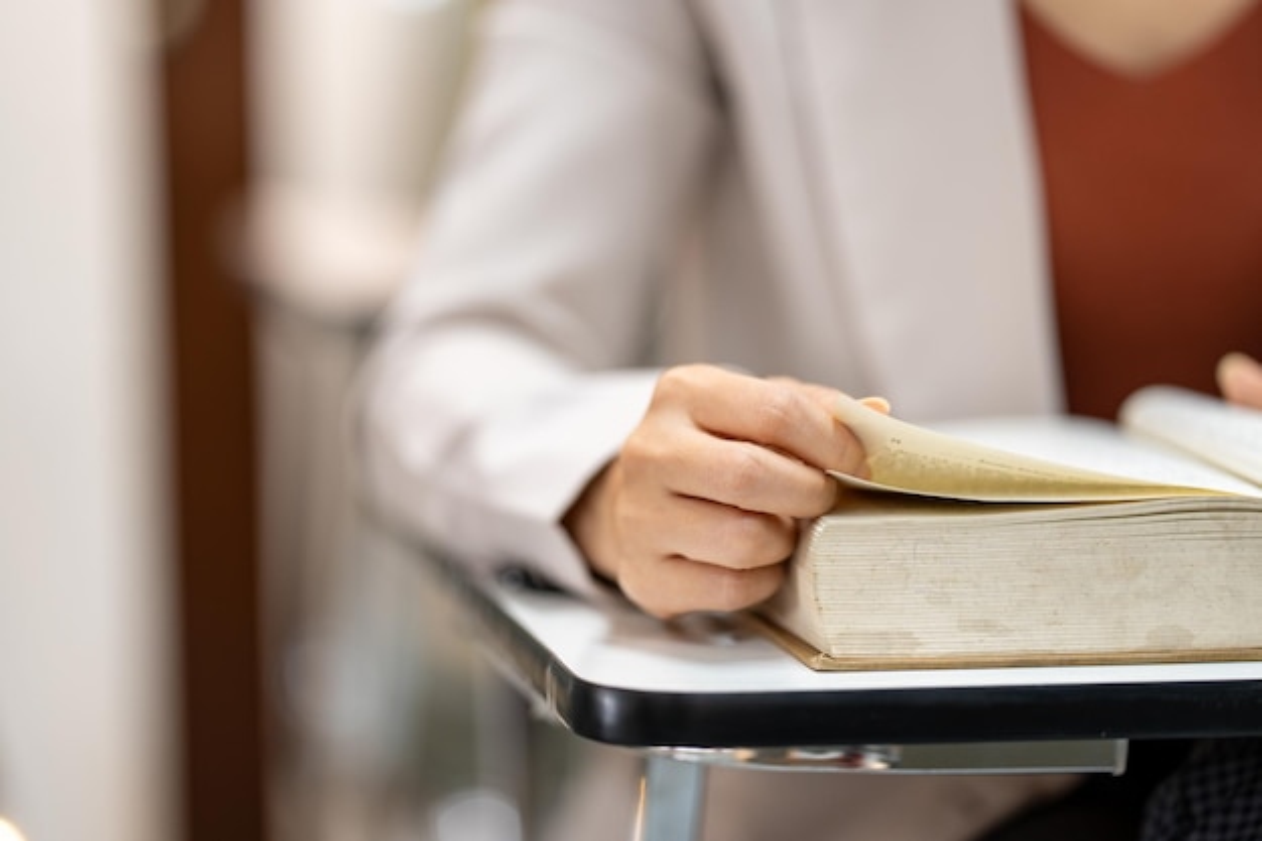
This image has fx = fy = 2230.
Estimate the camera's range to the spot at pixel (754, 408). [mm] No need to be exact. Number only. 777
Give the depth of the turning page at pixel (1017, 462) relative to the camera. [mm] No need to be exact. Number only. 739
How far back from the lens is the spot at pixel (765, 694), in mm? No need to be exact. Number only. 710
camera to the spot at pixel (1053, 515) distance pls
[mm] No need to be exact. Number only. 739
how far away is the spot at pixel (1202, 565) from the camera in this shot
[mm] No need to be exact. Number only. 744
